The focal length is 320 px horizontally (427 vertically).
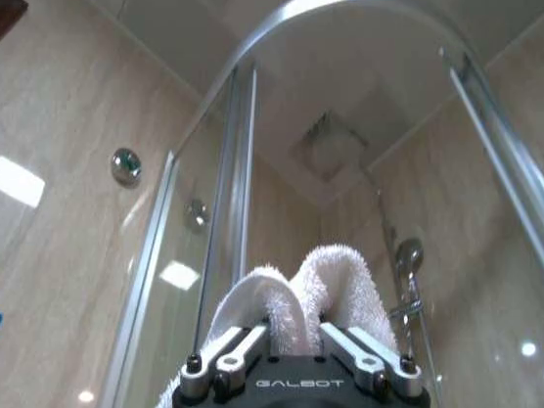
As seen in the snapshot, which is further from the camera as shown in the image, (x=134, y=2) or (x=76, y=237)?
(x=134, y=2)

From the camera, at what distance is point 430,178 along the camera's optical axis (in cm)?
129.0

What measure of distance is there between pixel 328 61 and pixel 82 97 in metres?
0.873

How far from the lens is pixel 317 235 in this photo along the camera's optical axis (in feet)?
5.422

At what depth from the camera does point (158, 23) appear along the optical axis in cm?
125.2

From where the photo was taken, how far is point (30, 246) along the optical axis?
77.2 centimetres

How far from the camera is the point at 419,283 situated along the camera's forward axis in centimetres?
116.6

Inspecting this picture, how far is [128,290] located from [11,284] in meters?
0.259

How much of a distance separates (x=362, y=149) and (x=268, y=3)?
63.9 cm

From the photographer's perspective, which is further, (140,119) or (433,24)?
(140,119)

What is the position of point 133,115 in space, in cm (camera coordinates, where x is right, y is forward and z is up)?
(-49.0, 113.4, 23.4)

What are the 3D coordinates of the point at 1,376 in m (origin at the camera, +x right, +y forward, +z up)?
(-0.560, 0.651, -0.268)

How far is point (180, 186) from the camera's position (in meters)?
1.094

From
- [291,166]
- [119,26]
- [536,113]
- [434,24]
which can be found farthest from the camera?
[291,166]

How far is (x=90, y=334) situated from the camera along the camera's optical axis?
2.594 feet

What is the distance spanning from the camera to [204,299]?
551mm

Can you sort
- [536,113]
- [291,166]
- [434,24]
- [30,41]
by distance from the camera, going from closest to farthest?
[434,24] < [30,41] < [536,113] < [291,166]

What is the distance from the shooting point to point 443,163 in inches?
49.99

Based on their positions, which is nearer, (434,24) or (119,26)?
(434,24)

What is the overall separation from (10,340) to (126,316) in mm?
242

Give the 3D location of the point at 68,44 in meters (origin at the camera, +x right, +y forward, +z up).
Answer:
(-0.678, 1.066, 0.397)

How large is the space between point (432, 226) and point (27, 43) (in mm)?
1441

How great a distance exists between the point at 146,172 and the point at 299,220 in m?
0.778
